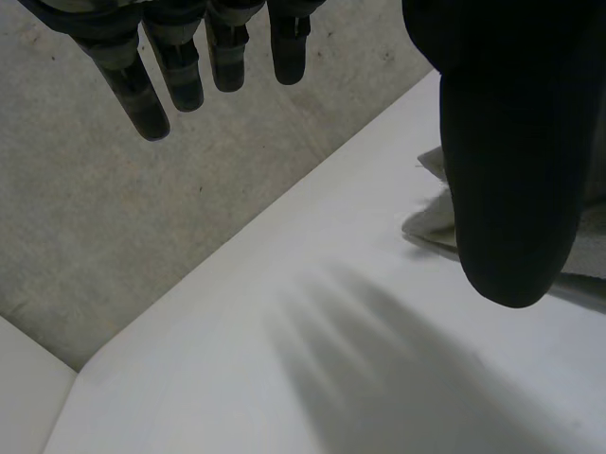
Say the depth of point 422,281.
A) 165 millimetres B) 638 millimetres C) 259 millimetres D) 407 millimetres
C) 259 millimetres
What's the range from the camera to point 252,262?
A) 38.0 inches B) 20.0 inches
B) 20.0 inches
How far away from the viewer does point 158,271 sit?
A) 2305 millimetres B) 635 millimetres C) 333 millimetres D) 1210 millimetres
B) 635 millimetres
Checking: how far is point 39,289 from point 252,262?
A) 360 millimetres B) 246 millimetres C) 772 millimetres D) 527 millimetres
A) 360 millimetres
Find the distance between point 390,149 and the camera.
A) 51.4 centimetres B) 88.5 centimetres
A) 51.4 centimetres
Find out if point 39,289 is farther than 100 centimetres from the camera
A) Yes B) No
B) No
